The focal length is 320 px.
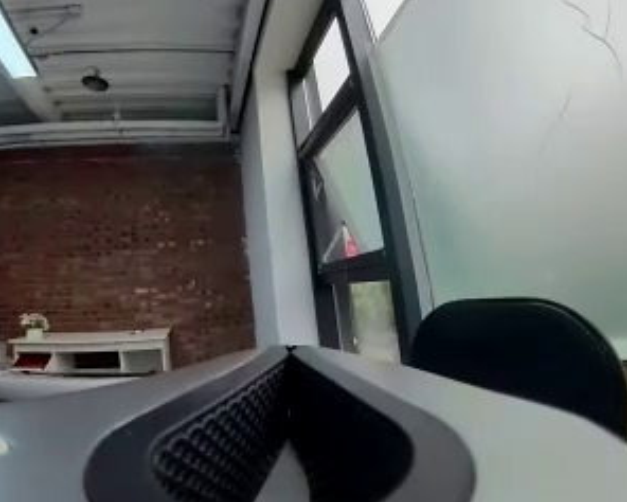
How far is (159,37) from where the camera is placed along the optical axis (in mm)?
1783

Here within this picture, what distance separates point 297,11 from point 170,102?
5.502 ft

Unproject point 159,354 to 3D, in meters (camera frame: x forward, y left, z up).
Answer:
(2.368, 1.185, -0.845)

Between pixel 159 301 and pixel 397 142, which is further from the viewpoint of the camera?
pixel 159 301

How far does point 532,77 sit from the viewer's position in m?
0.601

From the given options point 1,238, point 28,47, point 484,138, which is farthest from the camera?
point 1,238

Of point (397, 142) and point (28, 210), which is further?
point (28, 210)

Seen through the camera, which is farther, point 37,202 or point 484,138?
point 37,202

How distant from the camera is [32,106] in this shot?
6.461ft

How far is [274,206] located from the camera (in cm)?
193.4

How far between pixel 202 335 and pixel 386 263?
2.091 meters

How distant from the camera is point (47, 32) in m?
1.437

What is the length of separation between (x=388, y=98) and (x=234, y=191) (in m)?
2.056

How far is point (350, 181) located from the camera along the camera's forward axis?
5.594ft

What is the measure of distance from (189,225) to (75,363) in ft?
4.974

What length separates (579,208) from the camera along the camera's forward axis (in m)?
0.577

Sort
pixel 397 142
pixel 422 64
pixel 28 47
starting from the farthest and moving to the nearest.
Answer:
pixel 28 47, pixel 397 142, pixel 422 64

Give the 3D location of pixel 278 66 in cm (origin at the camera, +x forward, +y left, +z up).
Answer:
(198.5, 24.1, 128.0)

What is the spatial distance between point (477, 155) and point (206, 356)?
2.606 metres

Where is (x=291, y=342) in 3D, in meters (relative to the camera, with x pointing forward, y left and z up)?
(1.864, 0.126, -0.531)

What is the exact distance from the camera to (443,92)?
887 mm

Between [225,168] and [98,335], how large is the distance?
182.5 cm

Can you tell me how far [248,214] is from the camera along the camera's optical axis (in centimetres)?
263.3
